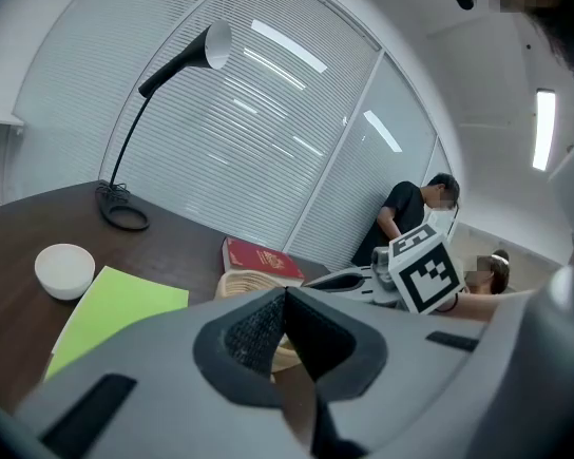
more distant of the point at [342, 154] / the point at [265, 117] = point at [342, 154]
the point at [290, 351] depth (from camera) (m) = 0.20
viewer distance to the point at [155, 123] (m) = 0.47
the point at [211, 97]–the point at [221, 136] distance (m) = 0.18
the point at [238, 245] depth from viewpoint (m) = 0.52
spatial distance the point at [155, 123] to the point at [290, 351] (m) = 0.87
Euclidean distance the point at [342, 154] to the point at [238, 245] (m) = 0.76
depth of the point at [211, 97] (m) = 0.51
